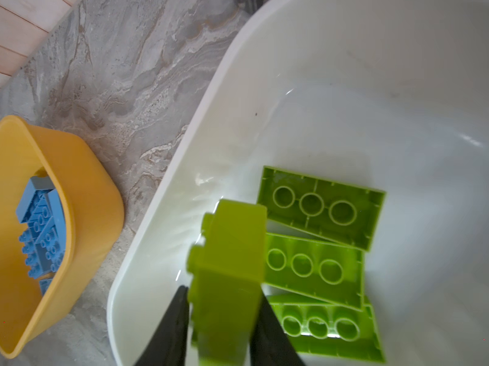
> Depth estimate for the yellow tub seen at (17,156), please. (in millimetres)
240 mm
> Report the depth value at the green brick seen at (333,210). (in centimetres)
11.5 cm
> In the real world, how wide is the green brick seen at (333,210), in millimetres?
30 mm
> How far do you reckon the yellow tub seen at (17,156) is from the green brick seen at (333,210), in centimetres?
32.5 cm
